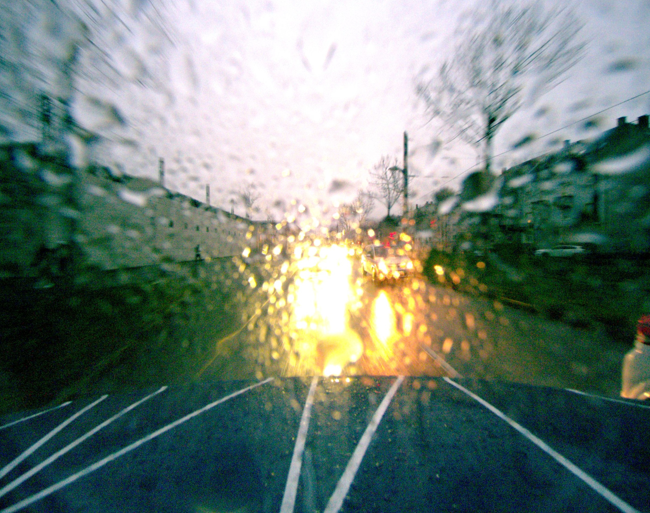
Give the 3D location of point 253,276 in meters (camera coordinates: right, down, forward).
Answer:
(-4.10, 1.10, 14.24)

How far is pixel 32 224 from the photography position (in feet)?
36.3

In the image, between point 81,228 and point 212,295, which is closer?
point 212,295

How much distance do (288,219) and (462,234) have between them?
106ft

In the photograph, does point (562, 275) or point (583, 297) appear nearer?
point (583, 297)

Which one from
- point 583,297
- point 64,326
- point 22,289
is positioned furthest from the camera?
point 22,289

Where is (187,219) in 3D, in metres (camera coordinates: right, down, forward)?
(-13.07, -3.51, 23.36)

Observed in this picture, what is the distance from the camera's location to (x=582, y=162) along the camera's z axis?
38.2 m

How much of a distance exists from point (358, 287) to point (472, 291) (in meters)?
3.90

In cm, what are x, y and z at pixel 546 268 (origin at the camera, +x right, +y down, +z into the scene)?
(1290, 70, 1531)

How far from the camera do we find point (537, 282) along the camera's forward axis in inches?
379

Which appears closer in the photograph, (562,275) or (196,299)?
(196,299)

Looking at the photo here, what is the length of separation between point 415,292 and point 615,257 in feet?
95.6

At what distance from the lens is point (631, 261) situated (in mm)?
22531

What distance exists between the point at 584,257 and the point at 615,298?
33.7 meters

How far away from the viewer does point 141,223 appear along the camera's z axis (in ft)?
56.6

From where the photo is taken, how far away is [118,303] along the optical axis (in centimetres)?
676

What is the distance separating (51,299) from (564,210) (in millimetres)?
56087

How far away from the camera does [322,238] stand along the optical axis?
45.5 ft

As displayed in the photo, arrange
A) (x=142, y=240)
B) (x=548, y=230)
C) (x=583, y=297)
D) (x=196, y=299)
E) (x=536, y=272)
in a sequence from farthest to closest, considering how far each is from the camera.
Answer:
(x=548, y=230) → (x=142, y=240) → (x=536, y=272) → (x=196, y=299) → (x=583, y=297)

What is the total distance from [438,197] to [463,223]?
40.2 m

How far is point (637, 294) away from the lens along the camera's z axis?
1744 mm

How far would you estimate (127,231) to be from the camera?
15896mm
